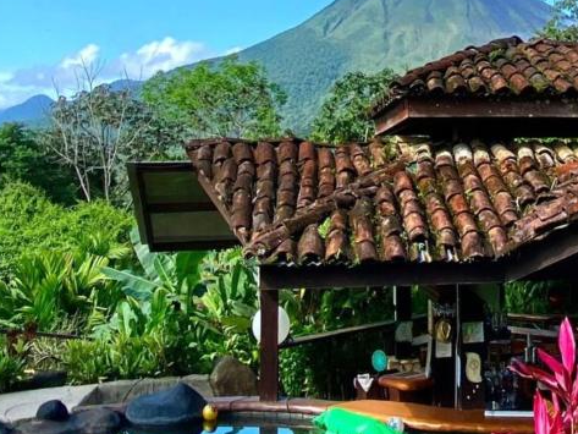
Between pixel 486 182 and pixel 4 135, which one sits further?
pixel 4 135

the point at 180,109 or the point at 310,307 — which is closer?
the point at 310,307

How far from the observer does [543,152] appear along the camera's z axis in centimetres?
940

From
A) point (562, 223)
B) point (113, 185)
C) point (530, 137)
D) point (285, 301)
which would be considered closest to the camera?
point (562, 223)

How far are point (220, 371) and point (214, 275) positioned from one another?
3669 millimetres

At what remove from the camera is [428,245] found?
769cm

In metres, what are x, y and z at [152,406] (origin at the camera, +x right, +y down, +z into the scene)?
(-1.31, 1.84, 8.88)

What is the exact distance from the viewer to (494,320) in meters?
9.36

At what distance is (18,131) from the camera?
134ft

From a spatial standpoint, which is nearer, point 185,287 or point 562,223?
point 562,223

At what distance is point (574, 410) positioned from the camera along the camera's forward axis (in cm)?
316

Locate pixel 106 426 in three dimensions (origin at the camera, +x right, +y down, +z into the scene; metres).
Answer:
(-1.72, 2.00, 8.80)

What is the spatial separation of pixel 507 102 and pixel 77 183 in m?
32.7

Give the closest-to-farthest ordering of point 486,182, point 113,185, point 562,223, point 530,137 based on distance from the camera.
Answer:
point 562,223, point 486,182, point 530,137, point 113,185

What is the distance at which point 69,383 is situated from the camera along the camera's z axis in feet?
36.8

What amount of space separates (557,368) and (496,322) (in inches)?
248

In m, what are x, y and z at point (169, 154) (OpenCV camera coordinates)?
(-4.65, -2.46, 35.85)

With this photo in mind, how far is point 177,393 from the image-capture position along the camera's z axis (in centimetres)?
904

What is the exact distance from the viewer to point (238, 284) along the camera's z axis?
12932 mm

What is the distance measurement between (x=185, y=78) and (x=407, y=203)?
33056 millimetres

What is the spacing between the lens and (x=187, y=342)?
1213cm

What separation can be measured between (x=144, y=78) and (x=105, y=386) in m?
37.9

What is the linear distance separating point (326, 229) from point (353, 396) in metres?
4.17
